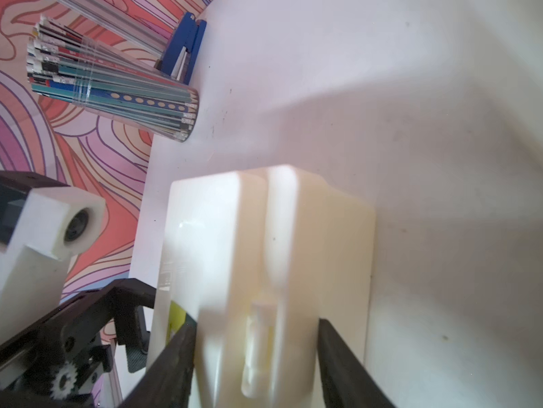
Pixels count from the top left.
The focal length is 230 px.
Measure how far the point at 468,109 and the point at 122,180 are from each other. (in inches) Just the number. 25.5
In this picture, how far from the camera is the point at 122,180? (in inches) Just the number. 21.9
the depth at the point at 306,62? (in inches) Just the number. 7.8
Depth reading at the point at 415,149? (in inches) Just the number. 5.0
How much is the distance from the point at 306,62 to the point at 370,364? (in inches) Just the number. 8.3
